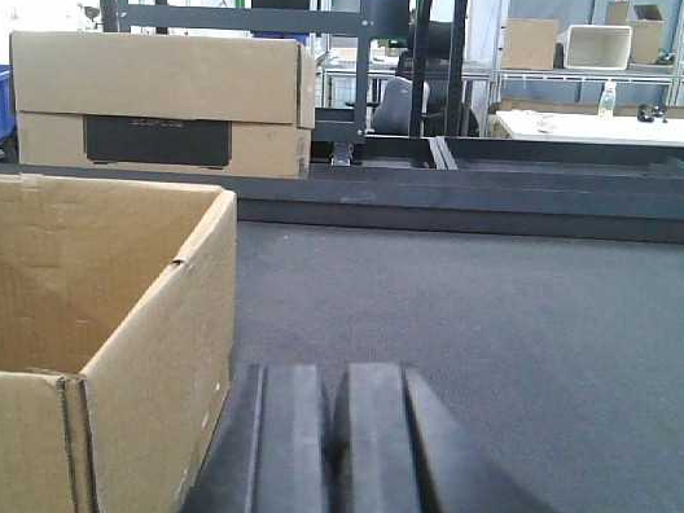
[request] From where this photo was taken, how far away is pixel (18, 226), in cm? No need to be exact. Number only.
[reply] 57
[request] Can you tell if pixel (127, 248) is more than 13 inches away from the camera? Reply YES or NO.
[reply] YES
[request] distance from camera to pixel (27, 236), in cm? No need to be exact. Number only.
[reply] 57
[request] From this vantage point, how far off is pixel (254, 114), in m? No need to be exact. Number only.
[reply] 1.01
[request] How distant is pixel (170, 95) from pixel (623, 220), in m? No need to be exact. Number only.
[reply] 0.75
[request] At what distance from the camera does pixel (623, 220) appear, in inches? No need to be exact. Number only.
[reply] 41
